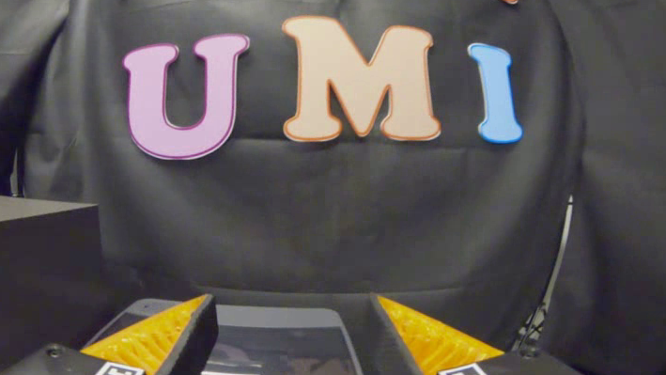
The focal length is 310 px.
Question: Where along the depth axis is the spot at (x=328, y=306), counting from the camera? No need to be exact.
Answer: About 63 centimeters.

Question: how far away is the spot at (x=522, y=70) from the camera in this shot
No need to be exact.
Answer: About 69 centimeters.

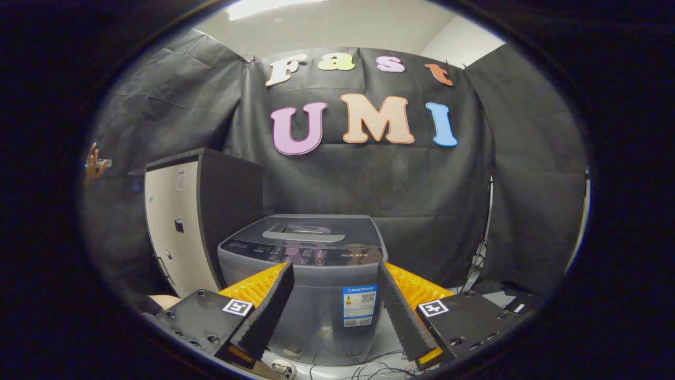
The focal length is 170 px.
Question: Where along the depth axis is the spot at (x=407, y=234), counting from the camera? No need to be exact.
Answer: About 75 centimeters.

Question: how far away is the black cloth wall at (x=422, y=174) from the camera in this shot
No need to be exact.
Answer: About 74 centimeters.

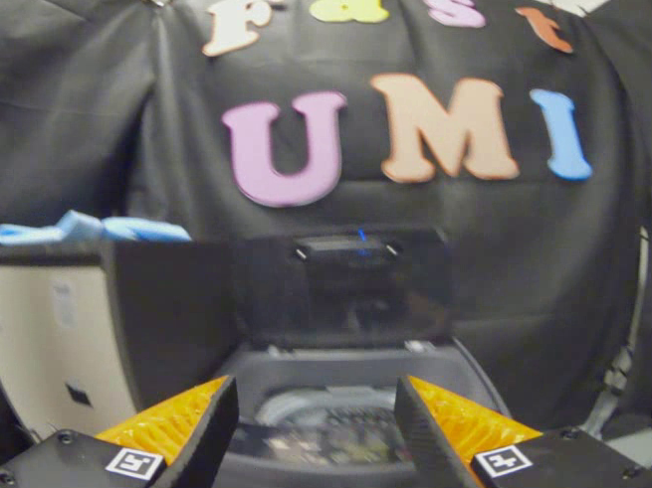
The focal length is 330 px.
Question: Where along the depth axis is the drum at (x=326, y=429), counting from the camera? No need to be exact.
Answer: About 30 centimeters.

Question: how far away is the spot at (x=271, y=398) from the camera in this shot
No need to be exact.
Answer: About 47 centimeters.

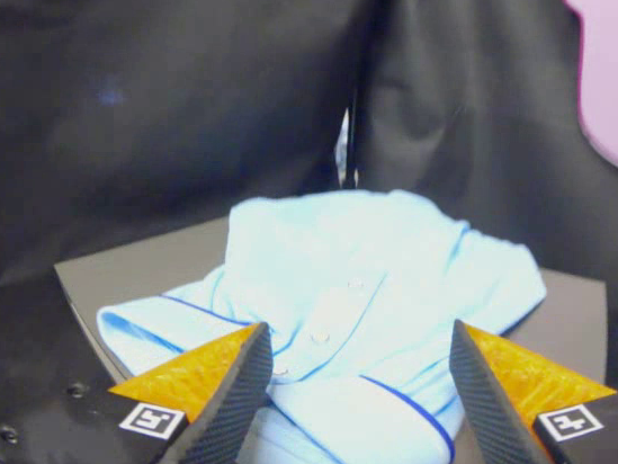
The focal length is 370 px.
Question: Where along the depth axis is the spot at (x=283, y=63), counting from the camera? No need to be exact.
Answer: About 39 centimeters.

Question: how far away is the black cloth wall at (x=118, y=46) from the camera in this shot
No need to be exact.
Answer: About 28 centimeters.

